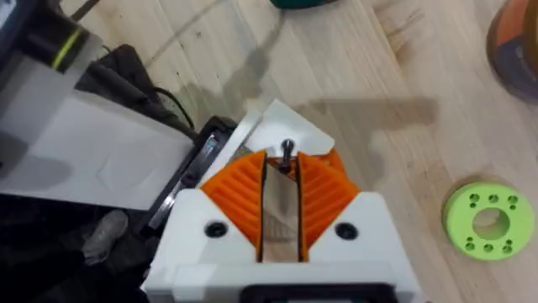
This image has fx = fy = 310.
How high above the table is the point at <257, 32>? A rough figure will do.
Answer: Measured up from the table, the point at <257, 32> is at 0 cm.
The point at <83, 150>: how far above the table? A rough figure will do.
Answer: Relative to the table, the height of the point at <83, 150> is 26 cm.
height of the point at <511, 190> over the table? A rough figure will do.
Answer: Relative to the table, the height of the point at <511, 190> is 2 cm.
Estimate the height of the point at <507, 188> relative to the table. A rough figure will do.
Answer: The point at <507, 188> is 2 cm above the table.
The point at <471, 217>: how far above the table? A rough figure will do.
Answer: Relative to the table, the height of the point at <471, 217> is 2 cm.
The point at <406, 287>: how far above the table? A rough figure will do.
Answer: Relative to the table, the height of the point at <406, 287> is 31 cm.
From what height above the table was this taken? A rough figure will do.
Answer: The camera is 39 cm above the table.
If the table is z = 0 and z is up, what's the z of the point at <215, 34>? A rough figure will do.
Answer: The point at <215, 34> is 0 cm above the table.
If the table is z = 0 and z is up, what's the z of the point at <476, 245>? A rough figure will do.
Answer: Relative to the table, the height of the point at <476, 245> is 2 cm.
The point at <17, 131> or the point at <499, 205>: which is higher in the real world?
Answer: Of the point at <17, 131> and the point at <499, 205>, the point at <17, 131> is higher.
